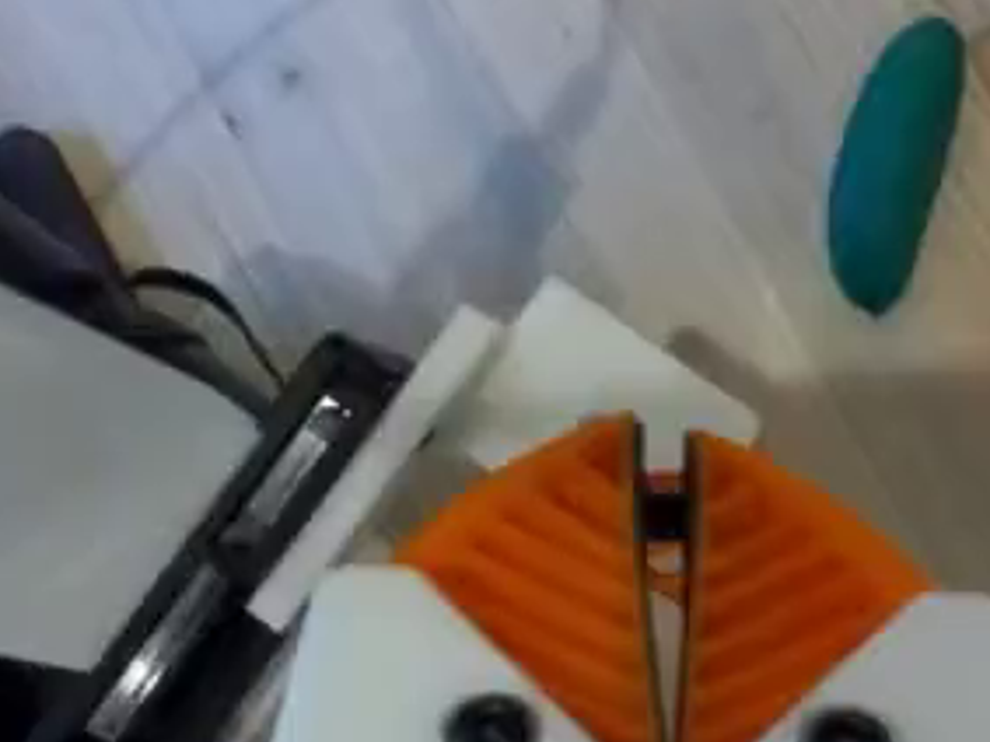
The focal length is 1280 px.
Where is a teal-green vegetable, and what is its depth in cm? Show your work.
Pixel: (893, 159)
Edge pixels: (848, 298), (935, 17)
Size in pixels = √((935 - 848)² + (298 - 17)²) = 294 px
True size ≈ 8.9 cm
Depth = focal length · true size / size in pixels = 1280 · 8.9 / 294 = 38.7 cm
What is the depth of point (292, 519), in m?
0.237
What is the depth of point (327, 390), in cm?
23.8
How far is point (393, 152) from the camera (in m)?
0.437
